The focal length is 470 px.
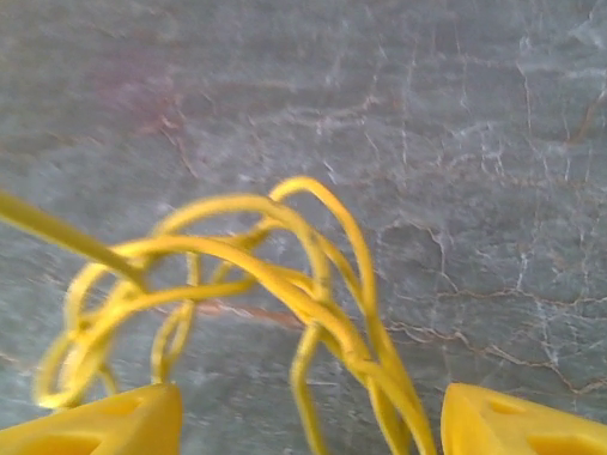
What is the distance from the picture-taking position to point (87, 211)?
0.221 m

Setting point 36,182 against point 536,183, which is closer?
point 536,183

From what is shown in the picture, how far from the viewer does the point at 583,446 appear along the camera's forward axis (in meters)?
0.069

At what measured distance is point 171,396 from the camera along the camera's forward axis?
0.287ft

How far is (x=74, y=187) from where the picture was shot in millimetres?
233

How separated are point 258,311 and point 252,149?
0.075 meters

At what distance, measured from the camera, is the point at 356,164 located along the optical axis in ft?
0.593

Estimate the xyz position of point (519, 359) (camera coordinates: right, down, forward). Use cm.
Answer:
(6.1, 3.7, 13.0)

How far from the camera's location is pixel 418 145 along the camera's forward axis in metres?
0.175

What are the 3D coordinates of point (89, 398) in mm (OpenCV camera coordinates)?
(-79, 63, 172)

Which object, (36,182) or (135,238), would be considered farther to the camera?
(36,182)

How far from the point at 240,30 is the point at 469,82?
12.8 cm

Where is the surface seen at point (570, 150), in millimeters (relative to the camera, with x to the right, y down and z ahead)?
(89, -26, 154)

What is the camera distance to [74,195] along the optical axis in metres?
0.230

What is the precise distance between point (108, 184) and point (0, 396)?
100 mm

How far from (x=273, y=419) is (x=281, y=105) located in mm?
131

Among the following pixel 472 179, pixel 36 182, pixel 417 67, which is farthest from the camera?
pixel 36 182

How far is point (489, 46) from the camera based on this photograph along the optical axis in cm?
18.6

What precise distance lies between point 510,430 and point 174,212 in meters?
0.162

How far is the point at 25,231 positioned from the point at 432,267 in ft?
0.640

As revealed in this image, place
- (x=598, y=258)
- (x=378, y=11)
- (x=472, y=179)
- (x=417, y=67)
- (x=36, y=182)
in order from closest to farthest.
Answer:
(x=598, y=258)
(x=472, y=179)
(x=417, y=67)
(x=378, y=11)
(x=36, y=182)

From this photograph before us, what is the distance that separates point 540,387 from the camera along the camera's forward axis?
0.125 metres

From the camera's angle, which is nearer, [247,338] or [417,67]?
[247,338]
